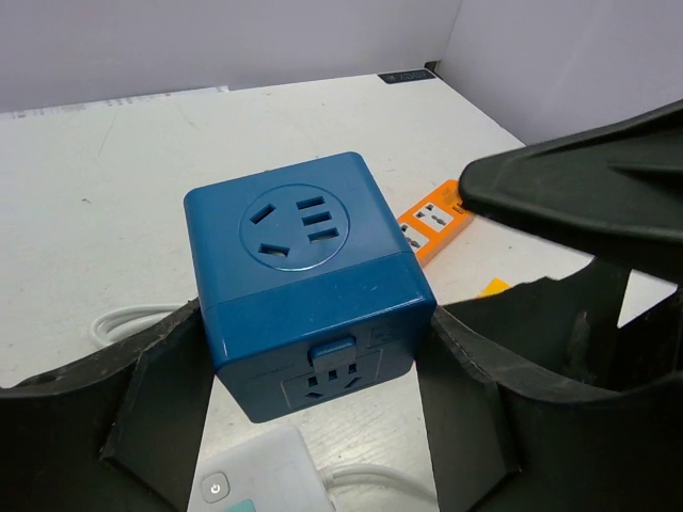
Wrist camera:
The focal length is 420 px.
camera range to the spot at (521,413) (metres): 0.065
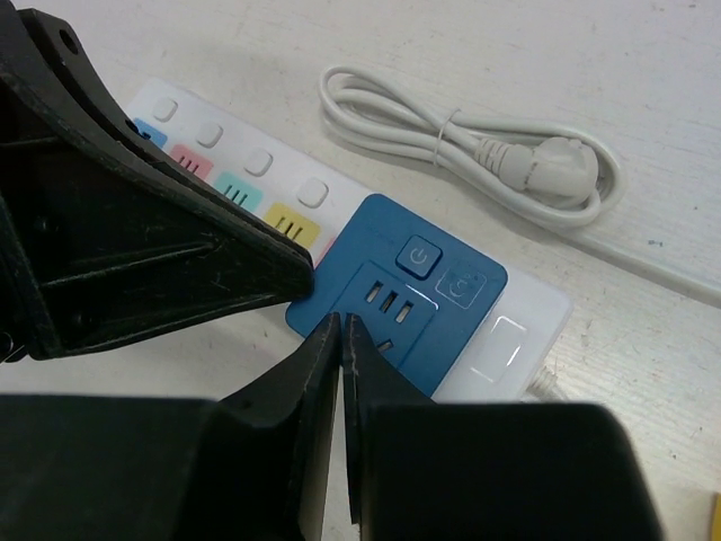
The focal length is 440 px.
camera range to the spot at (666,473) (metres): 0.199
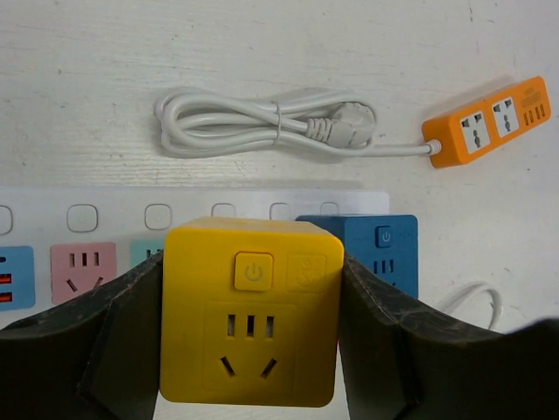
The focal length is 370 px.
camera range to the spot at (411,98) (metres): 0.358
